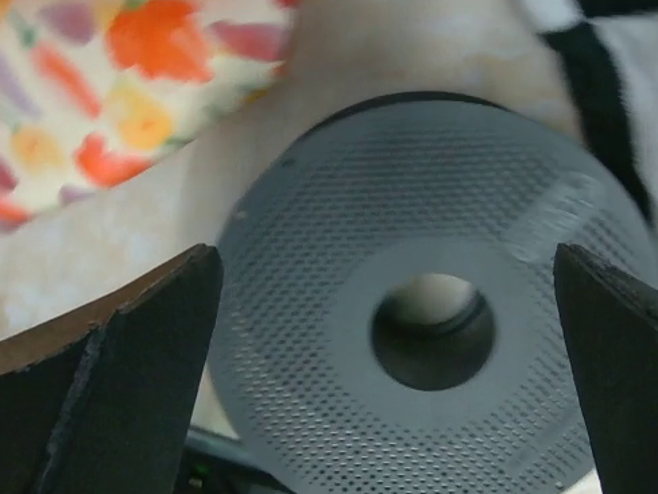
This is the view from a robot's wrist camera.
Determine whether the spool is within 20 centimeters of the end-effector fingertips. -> yes
